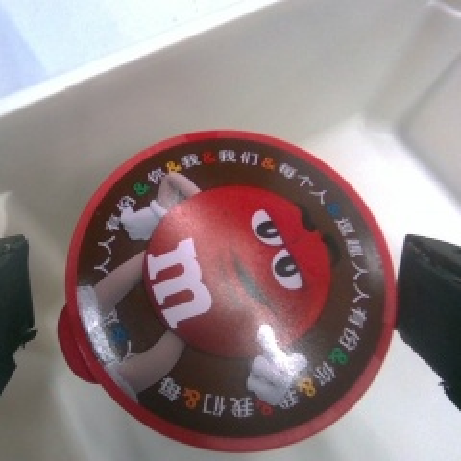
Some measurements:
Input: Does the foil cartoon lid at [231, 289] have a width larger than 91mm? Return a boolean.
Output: false
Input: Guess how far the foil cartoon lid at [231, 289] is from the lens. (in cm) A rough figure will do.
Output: 8cm
